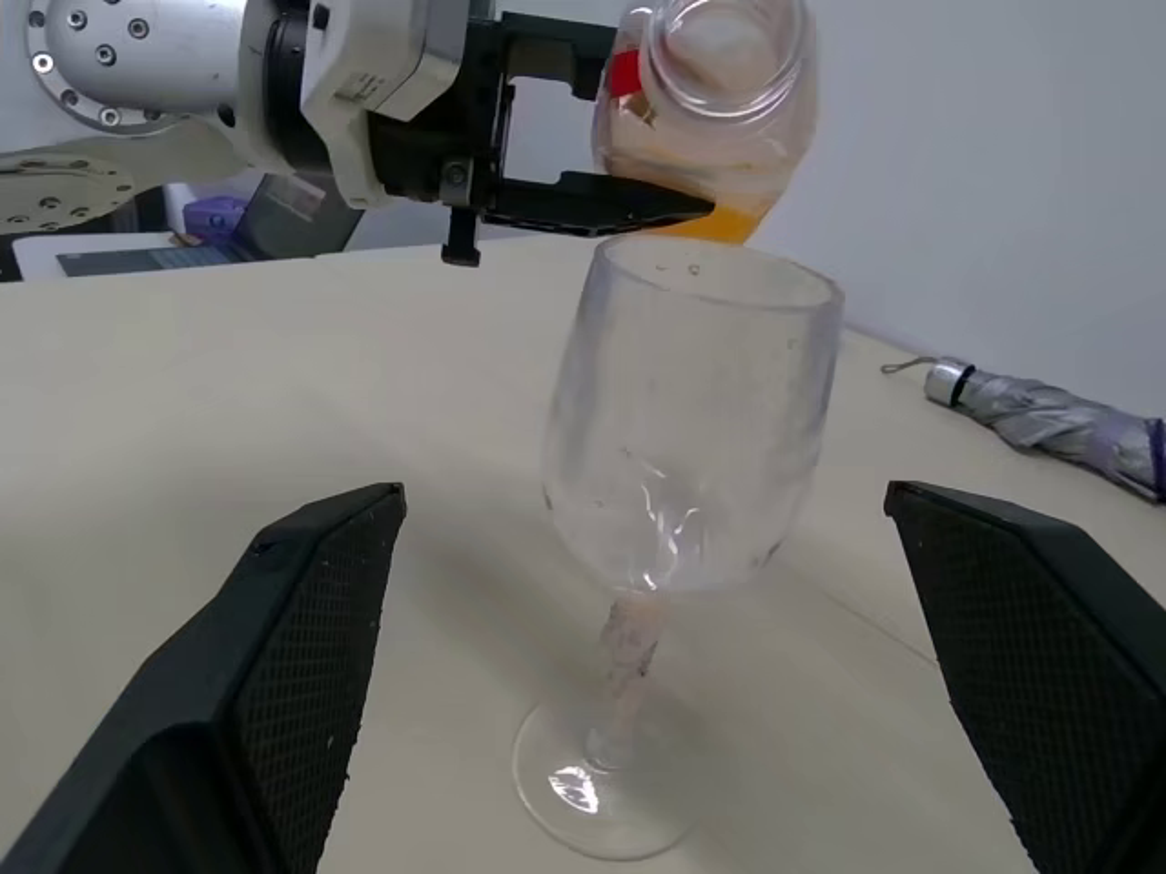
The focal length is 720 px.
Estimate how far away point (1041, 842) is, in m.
0.07
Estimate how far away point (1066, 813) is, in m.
0.07
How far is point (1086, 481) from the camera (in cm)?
48.9
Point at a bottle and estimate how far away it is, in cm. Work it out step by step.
Pixel: (705, 108)
Edge pixels: (594, 121), (815, 121)
Span in pixels = 815 − 594 = 221 px
True span ≈ 6.6 cm
Distance = focal length × true span ÷ span in pixels = 720 × 6.6 ÷ 221 = 21.5 cm
